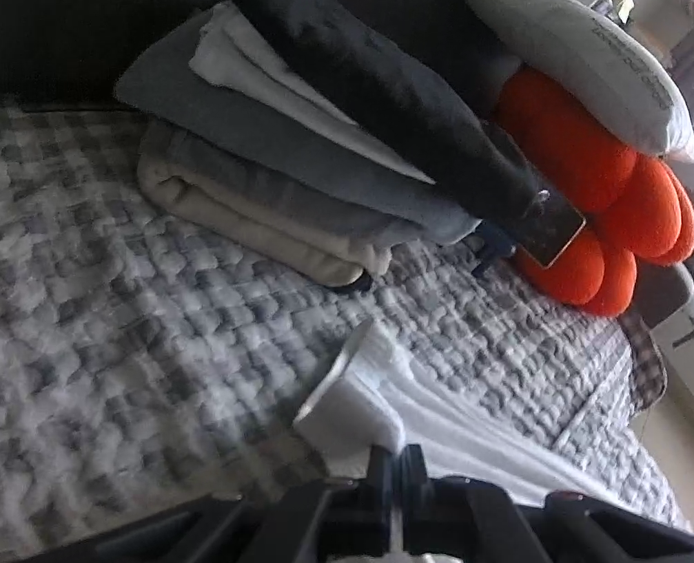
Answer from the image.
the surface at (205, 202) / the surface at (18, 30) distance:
0.20 m
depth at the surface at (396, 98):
0.26 m
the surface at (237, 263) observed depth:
0.35 m
